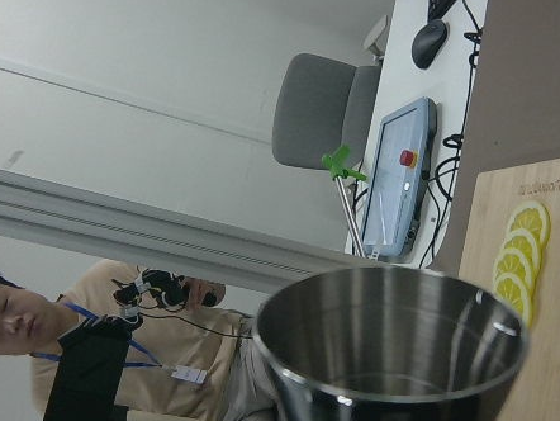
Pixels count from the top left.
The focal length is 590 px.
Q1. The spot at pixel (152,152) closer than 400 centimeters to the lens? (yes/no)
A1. Yes

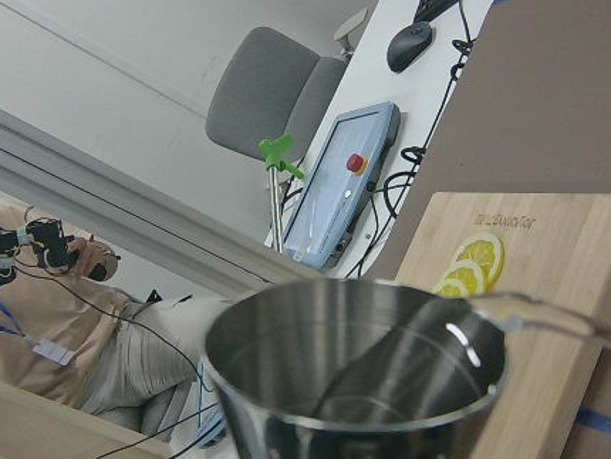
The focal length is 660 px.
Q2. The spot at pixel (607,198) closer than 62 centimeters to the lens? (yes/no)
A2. Yes

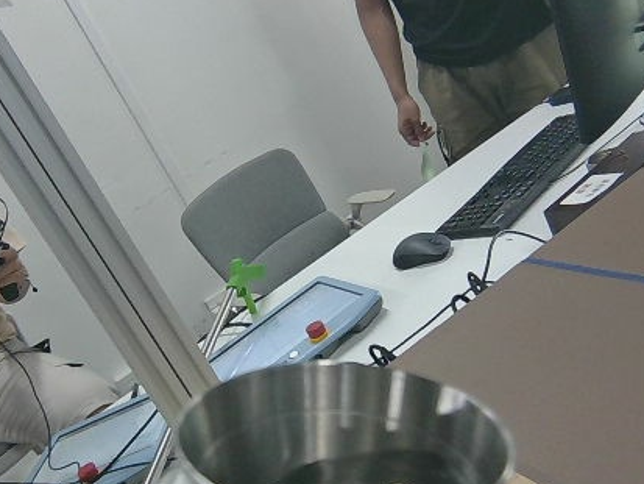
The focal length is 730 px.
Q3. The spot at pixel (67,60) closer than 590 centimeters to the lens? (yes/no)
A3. Yes

